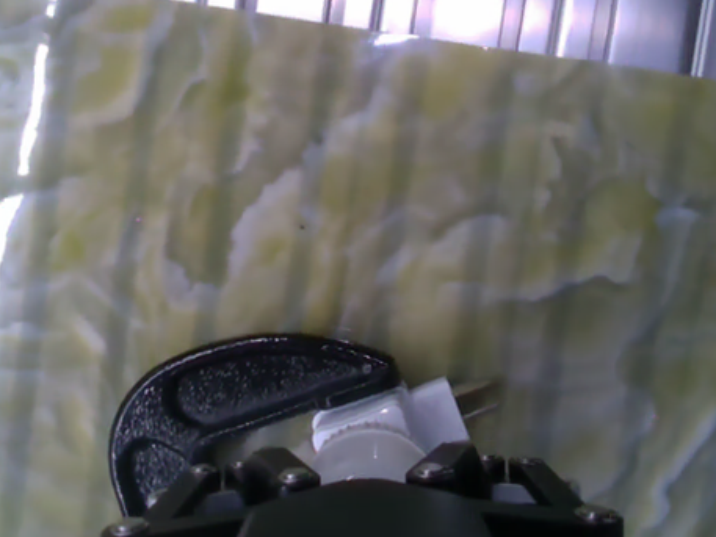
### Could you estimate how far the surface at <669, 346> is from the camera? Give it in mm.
313 mm.

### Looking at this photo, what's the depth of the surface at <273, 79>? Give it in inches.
12.5 in.

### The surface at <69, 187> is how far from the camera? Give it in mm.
325 mm.

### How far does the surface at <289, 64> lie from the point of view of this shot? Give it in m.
0.316 m.

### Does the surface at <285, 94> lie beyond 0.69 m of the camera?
No.

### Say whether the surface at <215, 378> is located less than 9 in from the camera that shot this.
No.

